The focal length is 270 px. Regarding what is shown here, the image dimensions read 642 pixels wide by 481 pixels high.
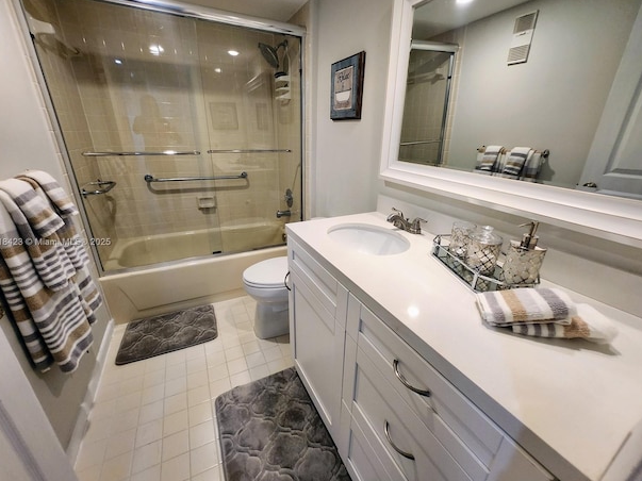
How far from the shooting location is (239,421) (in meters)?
1.29

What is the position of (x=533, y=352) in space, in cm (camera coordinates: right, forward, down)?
(43, 55, 23)

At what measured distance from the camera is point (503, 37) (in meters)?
0.90

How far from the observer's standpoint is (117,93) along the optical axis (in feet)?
7.10

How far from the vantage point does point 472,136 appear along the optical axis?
103 cm

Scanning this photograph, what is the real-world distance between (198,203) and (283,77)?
4.52 ft

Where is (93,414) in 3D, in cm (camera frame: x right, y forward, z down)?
(-113, 131, 86)

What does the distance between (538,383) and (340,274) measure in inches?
20.3

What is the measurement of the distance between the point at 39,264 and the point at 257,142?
205 cm

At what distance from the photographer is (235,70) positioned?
240 cm

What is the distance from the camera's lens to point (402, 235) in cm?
120

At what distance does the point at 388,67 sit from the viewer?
1313mm

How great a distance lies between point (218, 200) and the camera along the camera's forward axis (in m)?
2.64

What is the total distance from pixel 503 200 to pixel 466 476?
0.77 meters

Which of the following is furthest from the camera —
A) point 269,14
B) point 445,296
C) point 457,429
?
point 269,14

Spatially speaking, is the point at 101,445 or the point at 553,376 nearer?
the point at 553,376

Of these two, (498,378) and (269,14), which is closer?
(498,378)

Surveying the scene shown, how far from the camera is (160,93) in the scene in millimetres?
2264

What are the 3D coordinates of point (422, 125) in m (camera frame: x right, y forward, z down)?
(0.45, 1.23, -0.52)

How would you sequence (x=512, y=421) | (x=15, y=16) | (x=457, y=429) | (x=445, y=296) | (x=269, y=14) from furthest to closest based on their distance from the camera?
(x=269, y=14)
(x=15, y=16)
(x=445, y=296)
(x=457, y=429)
(x=512, y=421)

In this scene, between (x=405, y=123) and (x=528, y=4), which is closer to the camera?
(x=528, y=4)

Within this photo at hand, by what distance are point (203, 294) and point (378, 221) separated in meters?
1.53

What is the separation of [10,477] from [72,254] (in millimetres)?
789
